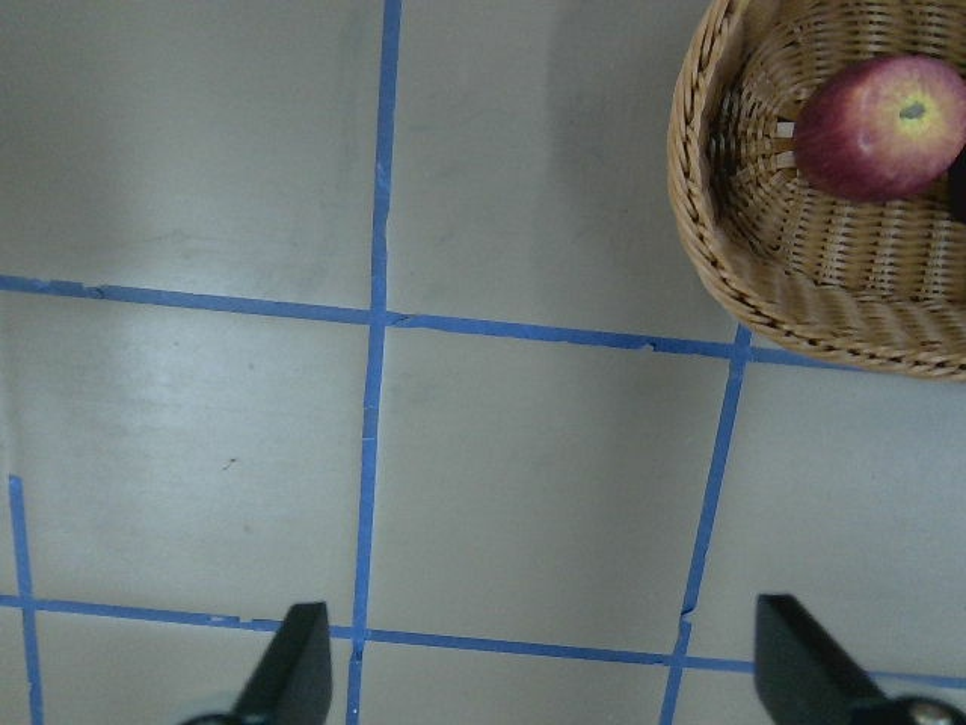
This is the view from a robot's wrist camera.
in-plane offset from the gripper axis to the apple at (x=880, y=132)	18 cm right, then 15 cm up
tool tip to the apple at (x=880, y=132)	31 cm
